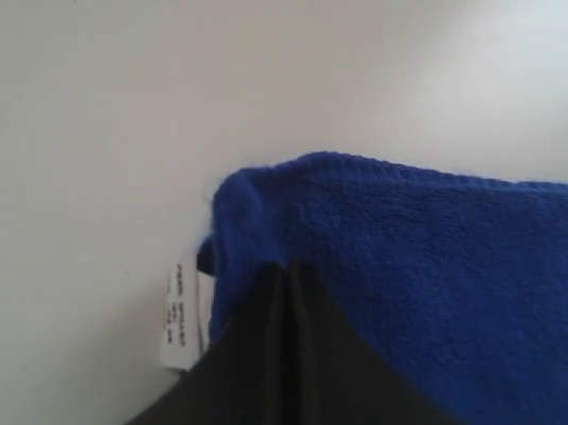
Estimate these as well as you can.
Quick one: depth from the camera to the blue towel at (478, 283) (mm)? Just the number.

149

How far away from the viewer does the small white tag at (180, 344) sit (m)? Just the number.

0.135

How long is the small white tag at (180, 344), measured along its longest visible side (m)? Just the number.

0.028

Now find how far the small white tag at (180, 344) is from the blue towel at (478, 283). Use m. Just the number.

0.084

